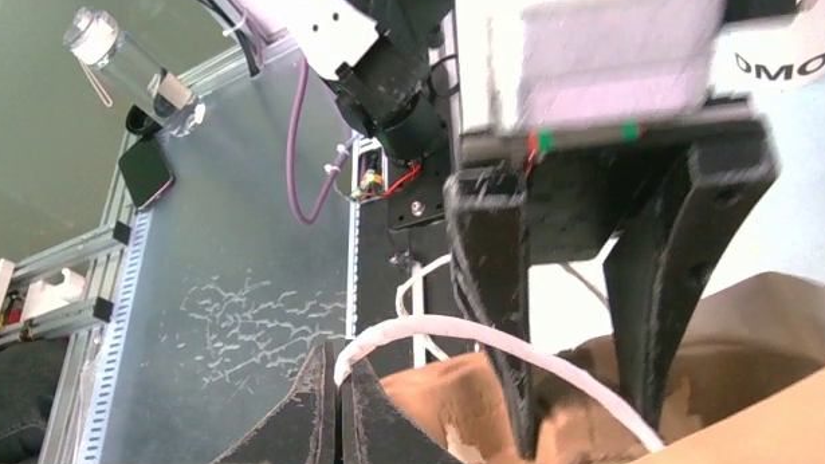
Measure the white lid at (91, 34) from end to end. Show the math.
Actual size ≈ 6.7 cm
Endpoints: (78, 58), (105, 13)
Size in pixels = sqrt((105 - 78)^2 + (58 - 13)^2) = 52 px
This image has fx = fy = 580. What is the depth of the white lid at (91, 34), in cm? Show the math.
Depth = focal length * actual size / size in pixels = 580 * 6.7 / 52 = 74.7 cm
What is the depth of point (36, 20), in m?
1.27
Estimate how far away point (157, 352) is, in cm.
69.8
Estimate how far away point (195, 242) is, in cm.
74.7
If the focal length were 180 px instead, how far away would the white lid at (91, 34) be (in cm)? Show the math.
Depth = focal length * actual size / size in pixels = 180 * 6.7 / 52 = 23.2 cm
